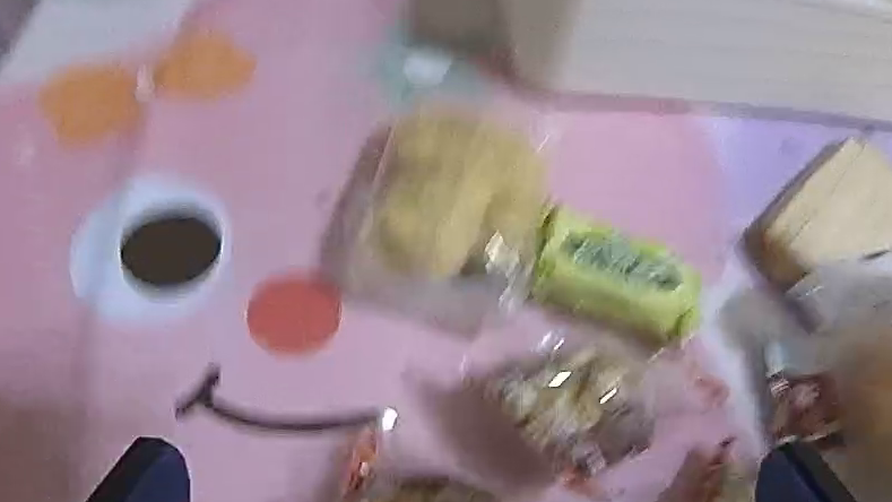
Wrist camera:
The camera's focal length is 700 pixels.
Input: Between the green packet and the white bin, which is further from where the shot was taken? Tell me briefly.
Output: The white bin is further.
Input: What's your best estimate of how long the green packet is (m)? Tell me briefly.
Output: About 0.062m, I think.
